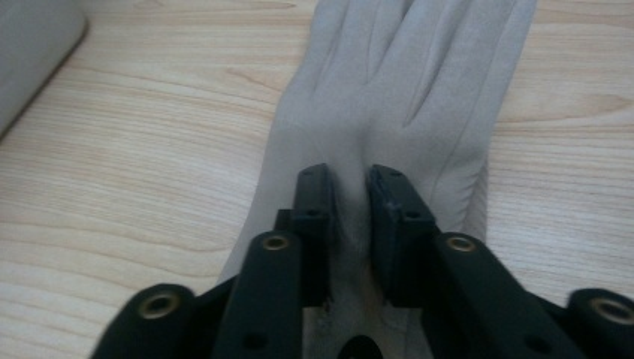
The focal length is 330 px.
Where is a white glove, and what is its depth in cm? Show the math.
Location: (391, 102)
Edge pixels: (271, 129), (485, 200)
Apparent span = sqrt((485 - 271)^2 + (200 - 129)^2) = 225 px
Real span ≈ 8.8 cm
Distance = focal length * real span / apparent span = 330 * 8.8 / 225 = 12.9 cm
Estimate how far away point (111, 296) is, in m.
0.12
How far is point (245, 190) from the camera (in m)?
0.14
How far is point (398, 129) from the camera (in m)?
0.13
